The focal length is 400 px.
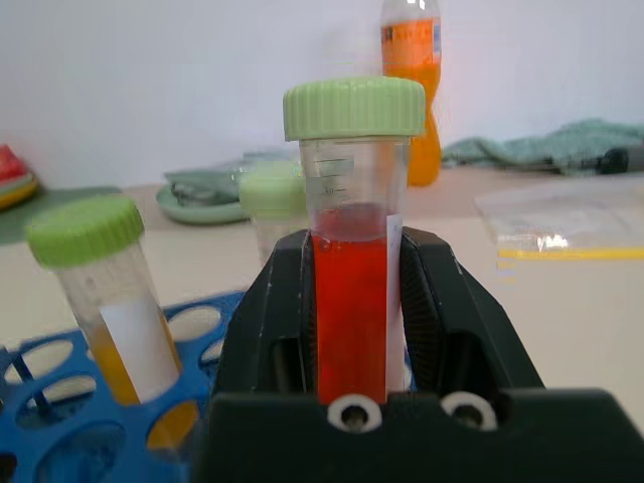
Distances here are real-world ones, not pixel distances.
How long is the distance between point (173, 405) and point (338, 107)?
0.122m

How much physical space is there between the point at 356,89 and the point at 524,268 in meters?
0.264

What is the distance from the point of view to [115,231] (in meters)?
0.121

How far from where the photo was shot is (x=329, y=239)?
94mm

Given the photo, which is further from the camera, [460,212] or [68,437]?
[460,212]

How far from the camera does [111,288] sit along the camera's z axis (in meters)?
0.127

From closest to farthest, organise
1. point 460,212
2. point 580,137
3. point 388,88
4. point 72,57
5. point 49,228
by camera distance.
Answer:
point 388,88 → point 49,228 → point 460,212 → point 580,137 → point 72,57

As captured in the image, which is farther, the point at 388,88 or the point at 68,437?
the point at 68,437

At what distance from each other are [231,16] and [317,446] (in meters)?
0.573

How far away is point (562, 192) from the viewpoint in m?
0.408

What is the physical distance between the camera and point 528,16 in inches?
18.36

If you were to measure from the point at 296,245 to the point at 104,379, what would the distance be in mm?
118

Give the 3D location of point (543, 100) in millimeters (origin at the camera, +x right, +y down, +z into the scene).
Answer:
(286, -179, 505)

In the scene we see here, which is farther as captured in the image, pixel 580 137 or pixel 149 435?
pixel 580 137

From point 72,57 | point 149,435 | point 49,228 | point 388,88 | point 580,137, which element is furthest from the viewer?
point 72,57

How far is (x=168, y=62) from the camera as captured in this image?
1.807ft

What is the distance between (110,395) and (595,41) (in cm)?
59.9

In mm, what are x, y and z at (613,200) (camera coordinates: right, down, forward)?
(280, -38, 377)

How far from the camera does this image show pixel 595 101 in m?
0.499

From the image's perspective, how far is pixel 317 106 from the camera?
0.083 metres

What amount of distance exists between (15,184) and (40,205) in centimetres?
4.4

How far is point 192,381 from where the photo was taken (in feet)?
0.503

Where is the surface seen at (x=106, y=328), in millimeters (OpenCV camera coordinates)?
(-72, 30, 133)
